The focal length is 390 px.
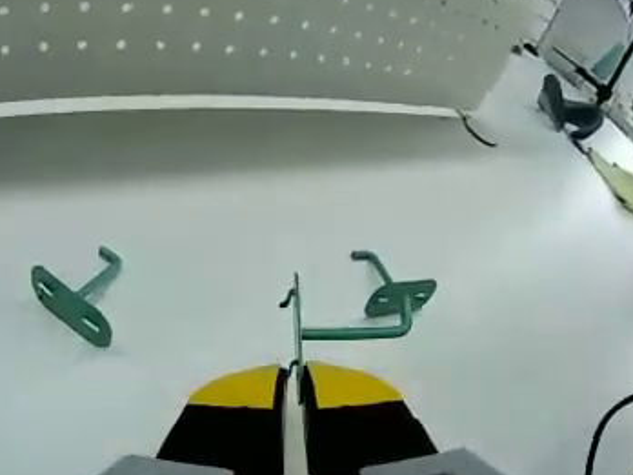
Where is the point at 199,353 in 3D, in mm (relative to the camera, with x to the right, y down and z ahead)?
(-49, 51, 154)

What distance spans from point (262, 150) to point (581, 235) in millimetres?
373

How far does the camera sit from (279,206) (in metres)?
0.228

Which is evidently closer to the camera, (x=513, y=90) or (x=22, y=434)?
(x=22, y=434)

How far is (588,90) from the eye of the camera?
162.3 cm

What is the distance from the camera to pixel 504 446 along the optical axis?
17.3cm

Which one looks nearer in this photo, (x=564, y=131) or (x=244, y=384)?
(x=244, y=384)

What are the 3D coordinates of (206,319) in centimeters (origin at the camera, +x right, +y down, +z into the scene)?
(-4.9, 3.8, 16.6)

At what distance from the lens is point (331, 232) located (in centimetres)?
23.2

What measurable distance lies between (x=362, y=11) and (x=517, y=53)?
130.9 centimetres

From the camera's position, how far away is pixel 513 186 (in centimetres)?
37.8

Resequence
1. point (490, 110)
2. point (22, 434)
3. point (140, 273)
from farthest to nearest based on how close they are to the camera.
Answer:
point (490, 110) → point (140, 273) → point (22, 434)

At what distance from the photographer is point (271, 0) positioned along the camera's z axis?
21.8 centimetres

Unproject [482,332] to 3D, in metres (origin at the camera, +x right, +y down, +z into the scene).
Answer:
(0.105, 0.062, 0.223)

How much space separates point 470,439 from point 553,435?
0.246ft

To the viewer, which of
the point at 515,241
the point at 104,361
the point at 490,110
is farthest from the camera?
the point at 490,110

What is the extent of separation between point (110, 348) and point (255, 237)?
98mm

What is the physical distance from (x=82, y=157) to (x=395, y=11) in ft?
0.849

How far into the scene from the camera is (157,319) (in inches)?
6.15

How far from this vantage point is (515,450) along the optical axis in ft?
0.566

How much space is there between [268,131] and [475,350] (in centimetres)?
20.6

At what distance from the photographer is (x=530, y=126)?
1.867 feet

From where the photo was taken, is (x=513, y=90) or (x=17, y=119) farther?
(x=513, y=90)
